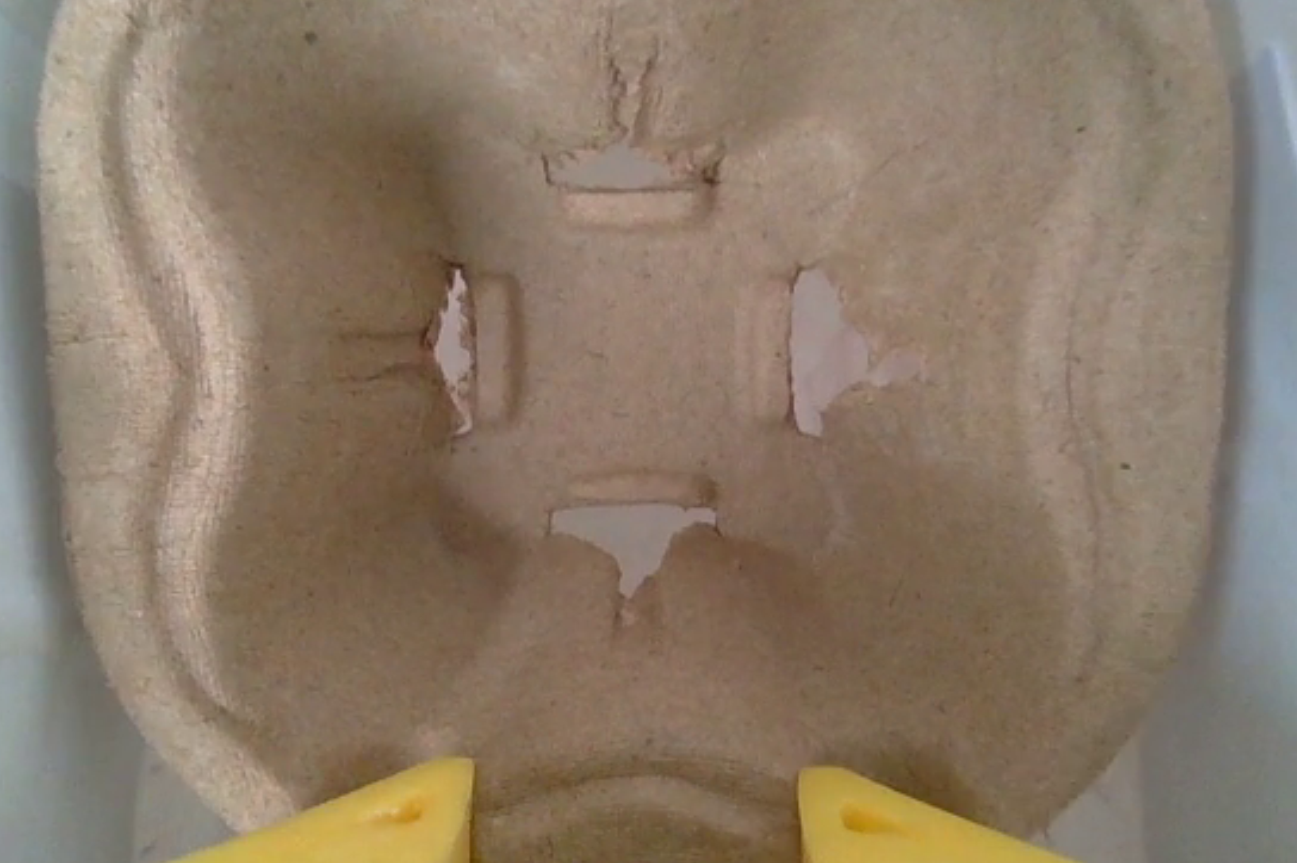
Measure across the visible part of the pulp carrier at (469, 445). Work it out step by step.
True span ≈ 9.8 cm
Opposite edges: (58, 445), (1219, 445)
Span in the image = 1219 − 58 = 1161 px
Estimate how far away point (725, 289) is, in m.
0.11
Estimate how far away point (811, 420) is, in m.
0.11
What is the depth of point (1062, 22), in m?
0.08
